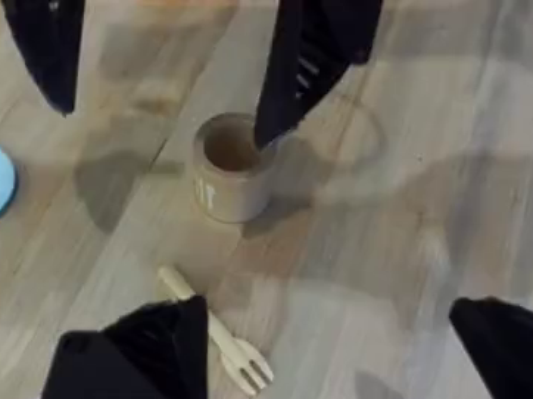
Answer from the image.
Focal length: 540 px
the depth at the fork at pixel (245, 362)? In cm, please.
About 36.0 cm
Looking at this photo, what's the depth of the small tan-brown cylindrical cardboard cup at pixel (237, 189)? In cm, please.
About 36.6 cm
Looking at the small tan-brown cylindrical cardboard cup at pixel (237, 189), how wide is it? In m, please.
About 0.055 m
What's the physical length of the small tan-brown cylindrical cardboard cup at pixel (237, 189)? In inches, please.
About 3.1 in
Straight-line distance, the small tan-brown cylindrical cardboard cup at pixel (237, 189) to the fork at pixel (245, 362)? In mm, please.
About 118 mm
